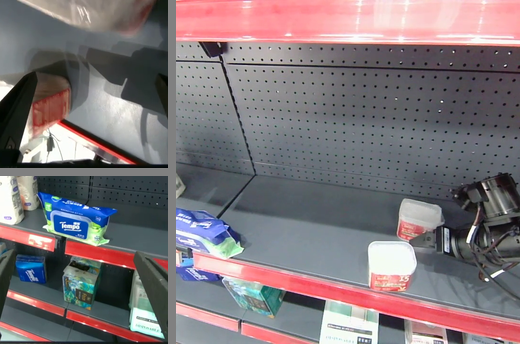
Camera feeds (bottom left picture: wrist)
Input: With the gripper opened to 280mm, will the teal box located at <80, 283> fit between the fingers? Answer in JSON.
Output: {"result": true}
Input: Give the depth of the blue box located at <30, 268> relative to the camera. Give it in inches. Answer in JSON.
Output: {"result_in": 26.4}
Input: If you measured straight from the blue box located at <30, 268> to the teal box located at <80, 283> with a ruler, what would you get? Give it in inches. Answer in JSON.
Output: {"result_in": 9.6}
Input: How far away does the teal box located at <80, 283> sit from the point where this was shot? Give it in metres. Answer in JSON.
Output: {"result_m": 0.557}
